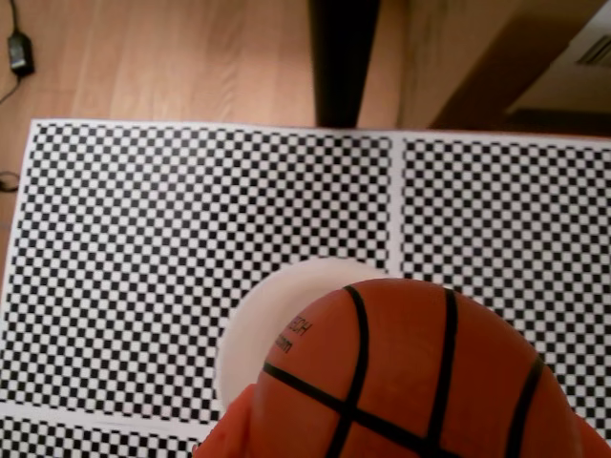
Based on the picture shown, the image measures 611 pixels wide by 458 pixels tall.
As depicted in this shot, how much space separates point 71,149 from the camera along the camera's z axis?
236 millimetres

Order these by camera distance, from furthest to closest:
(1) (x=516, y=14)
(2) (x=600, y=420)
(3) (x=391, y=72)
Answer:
(3) (x=391, y=72), (1) (x=516, y=14), (2) (x=600, y=420)

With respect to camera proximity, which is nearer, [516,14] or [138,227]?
[138,227]

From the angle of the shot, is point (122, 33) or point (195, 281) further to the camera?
point (122, 33)

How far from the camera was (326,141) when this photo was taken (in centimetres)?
23.2

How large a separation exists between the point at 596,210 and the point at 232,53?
72.0 centimetres

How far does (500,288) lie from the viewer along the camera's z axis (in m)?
0.221

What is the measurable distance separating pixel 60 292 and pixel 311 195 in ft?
0.598

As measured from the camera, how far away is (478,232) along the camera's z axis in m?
0.224

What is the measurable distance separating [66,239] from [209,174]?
108 millimetres

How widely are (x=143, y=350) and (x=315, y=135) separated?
0.611 feet

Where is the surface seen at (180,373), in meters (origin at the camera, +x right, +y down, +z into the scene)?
(-0.081, 0.092, 0.218)

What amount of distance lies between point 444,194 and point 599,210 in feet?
0.349

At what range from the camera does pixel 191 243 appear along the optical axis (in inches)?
8.89

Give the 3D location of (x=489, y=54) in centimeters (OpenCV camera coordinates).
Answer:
(21.6, -20.9, 38.6)

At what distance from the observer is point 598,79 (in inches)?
15.11

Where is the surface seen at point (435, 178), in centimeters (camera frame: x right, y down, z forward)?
(9.1, -3.8, 22.8)

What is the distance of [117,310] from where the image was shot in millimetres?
222

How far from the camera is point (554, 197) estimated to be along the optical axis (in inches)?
8.88

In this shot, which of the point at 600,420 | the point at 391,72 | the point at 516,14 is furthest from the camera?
the point at 391,72

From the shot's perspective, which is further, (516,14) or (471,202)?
(516,14)

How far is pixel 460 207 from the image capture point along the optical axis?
0.226 metres
